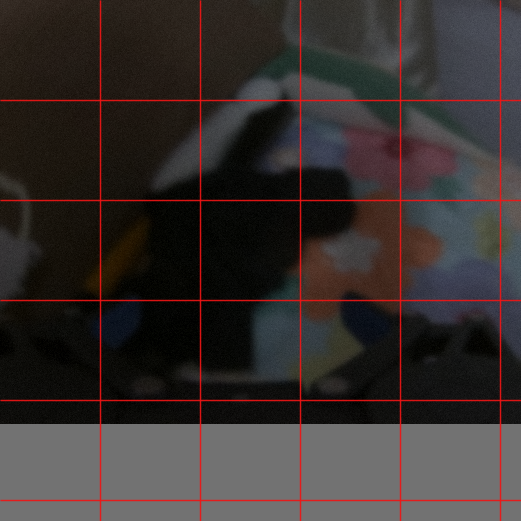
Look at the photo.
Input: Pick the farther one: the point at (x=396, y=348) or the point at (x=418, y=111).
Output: The point at (x=418, y=111).
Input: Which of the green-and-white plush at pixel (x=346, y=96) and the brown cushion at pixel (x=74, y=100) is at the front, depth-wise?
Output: The brown cushion.
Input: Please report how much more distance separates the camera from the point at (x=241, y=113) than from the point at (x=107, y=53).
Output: 0.150 m.
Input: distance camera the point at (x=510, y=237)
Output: 0.289 m.
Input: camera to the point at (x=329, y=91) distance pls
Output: 0.397 m.
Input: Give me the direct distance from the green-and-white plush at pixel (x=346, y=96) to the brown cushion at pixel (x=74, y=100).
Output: 0.326 m.
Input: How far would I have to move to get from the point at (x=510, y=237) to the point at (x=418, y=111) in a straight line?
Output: 0.199 m.
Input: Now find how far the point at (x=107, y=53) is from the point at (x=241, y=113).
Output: 0.197 m.
